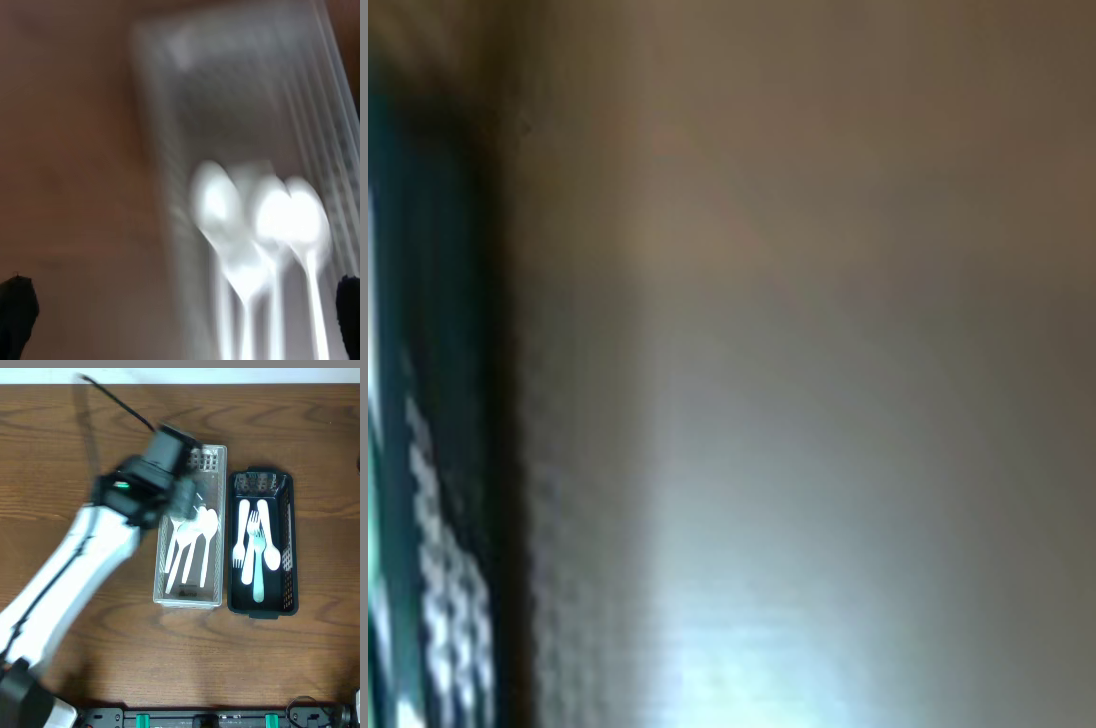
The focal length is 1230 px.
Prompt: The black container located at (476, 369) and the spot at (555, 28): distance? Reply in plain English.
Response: Straight line: 95 mm.

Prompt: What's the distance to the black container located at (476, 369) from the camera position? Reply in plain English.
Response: Close to 342 mm.

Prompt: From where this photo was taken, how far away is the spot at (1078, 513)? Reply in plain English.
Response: 333 mm, roughly.

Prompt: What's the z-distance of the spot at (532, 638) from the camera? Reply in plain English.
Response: About 371 mm.

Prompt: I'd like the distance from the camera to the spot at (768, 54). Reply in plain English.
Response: About 330 mm from the camera.

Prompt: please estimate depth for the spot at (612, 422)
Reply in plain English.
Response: Its depth is about 355 mm.

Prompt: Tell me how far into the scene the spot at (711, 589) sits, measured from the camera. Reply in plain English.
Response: Close to 357 mm.

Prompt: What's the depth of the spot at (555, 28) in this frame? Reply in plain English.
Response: It's 340 mm away.

